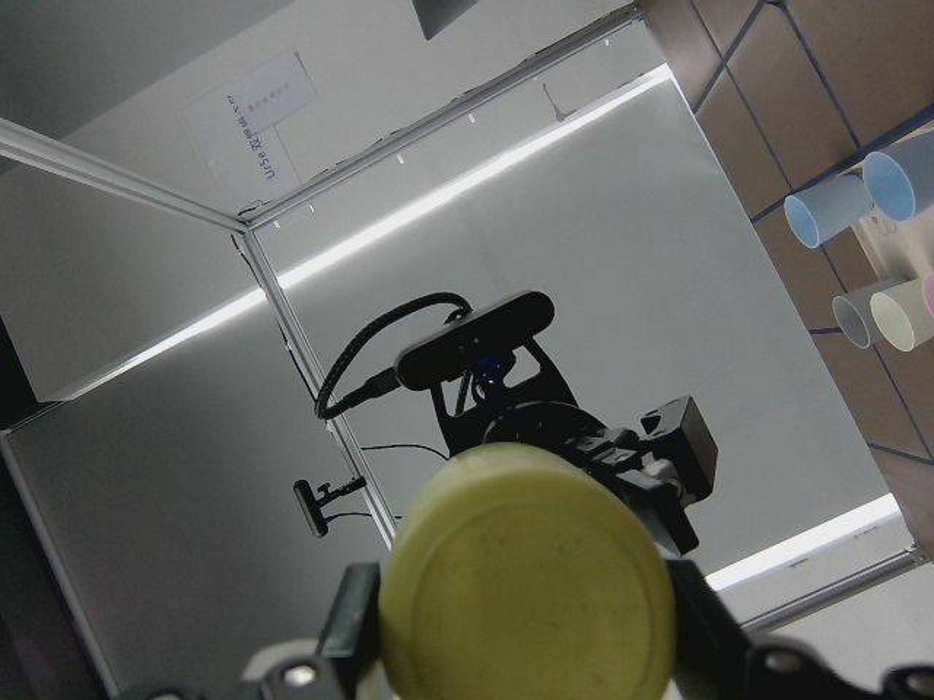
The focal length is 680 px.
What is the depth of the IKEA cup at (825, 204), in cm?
88.0
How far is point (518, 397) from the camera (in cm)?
35.0
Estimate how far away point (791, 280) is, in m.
1.270
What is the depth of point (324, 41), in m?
2.606
